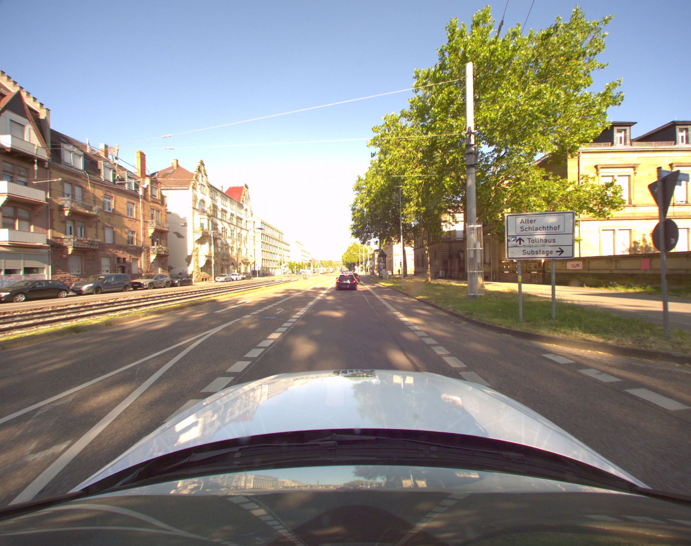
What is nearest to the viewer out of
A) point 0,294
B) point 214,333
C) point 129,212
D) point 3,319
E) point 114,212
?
point 214,333

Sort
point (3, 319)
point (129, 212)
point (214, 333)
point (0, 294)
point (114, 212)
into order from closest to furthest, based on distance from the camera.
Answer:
point (214, 333)
point (3, 319)
point (0, 294)
point (114, 212)
point (129, 212)

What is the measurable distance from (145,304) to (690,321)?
2146 cm

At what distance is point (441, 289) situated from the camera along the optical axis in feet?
56.5

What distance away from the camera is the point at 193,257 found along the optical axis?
43712 mm

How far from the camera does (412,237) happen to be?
4271cm

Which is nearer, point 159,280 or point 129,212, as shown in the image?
point 159,280

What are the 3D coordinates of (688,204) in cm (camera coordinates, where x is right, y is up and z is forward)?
(2403, 469, 1839)

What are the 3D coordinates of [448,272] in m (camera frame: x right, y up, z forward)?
(13.61, -0.19, 35.87)

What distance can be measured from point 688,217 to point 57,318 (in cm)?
3716

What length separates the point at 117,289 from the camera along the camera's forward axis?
24145mm

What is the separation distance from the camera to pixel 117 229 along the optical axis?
2977cm

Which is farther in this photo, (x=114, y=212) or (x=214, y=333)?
(x=114, y=212)

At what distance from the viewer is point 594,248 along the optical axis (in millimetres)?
18401

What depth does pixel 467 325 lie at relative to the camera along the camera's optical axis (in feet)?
24.5

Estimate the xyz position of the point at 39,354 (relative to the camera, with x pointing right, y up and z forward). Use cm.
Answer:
(-597, -157, 495)

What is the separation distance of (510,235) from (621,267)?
11866 millimetres

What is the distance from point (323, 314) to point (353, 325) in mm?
2127

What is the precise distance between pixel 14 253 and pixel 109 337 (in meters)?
25.3

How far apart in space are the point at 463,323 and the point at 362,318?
3.15 meters

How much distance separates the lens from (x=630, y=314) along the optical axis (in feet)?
23.5

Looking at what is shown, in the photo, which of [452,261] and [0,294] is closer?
[0,294]

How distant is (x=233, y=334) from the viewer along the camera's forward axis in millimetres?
6543
